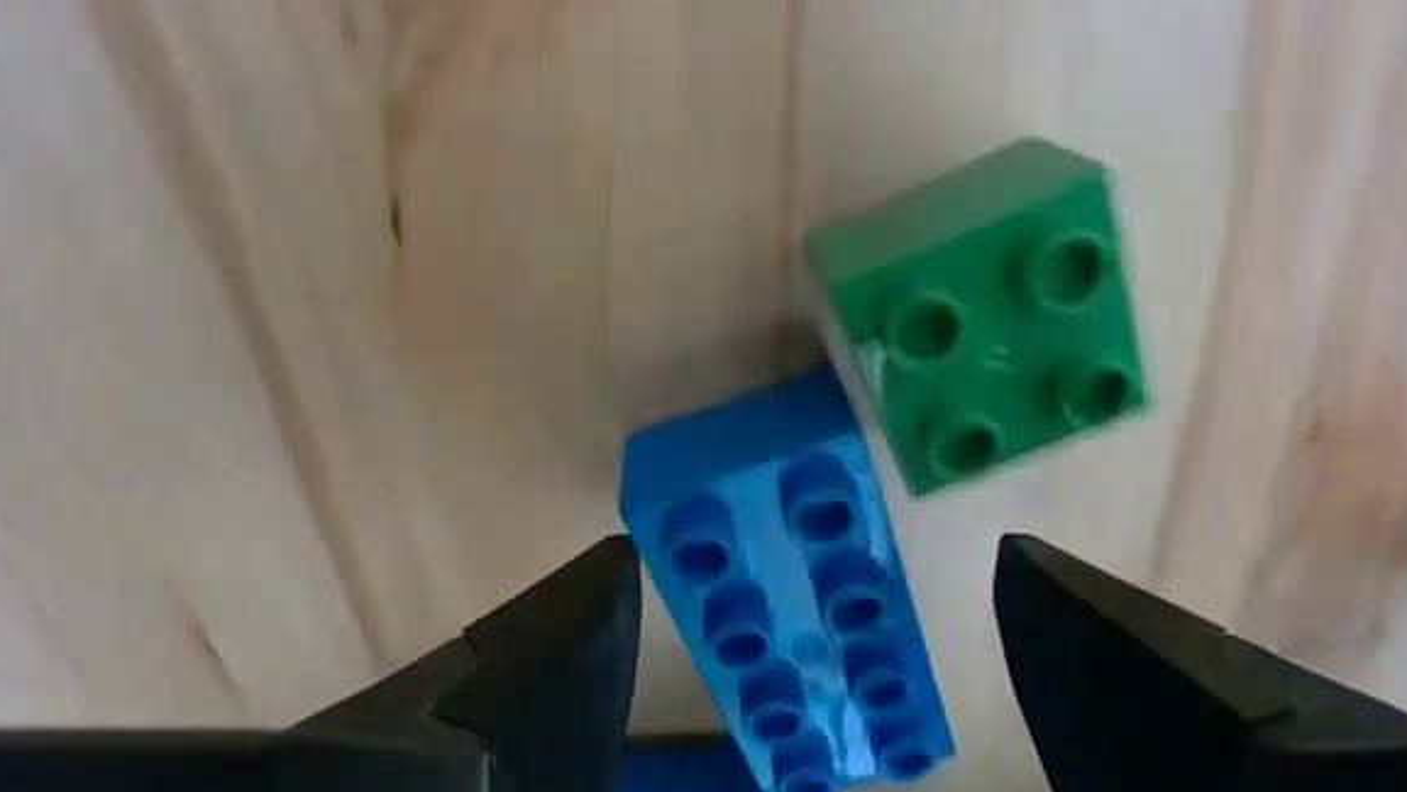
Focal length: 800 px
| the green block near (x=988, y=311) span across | 3.0 cm. |
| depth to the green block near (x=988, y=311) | 8.5 cm. |
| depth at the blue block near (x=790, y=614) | 10.7 cm. |
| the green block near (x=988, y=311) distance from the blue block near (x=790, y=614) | 4.7 cm. |
